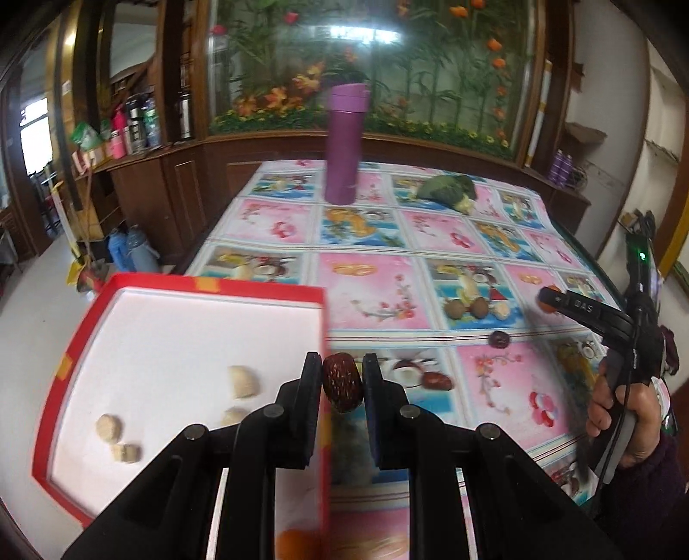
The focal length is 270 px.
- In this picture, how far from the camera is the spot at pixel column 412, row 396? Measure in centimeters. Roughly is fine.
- Approx. 22 centimeters.
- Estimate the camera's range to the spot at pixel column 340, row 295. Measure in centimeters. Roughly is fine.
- Approx. 30 centimeters.
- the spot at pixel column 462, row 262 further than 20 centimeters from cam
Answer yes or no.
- Yes.
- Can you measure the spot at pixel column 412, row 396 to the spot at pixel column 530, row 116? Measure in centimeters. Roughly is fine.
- Approx. 169 centimeters.
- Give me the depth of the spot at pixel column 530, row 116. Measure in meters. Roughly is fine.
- Approx. 0.98 meters.
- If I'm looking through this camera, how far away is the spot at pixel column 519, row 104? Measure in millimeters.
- Approx. 997 millimeters.
